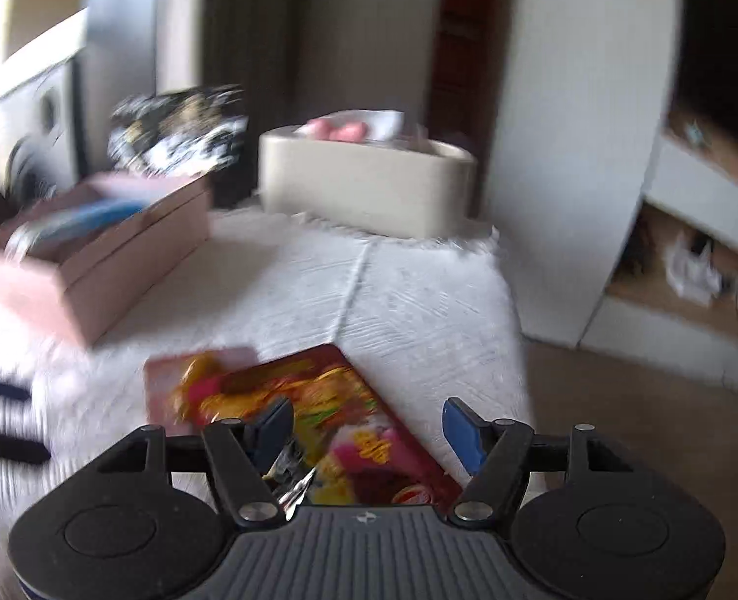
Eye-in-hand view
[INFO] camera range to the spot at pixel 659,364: 1023mm
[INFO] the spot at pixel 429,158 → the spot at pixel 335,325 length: 193mm
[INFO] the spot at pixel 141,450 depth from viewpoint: 67mm
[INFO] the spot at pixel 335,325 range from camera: 263mm
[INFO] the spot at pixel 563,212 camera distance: 882mm
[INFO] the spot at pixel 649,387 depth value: 978mm
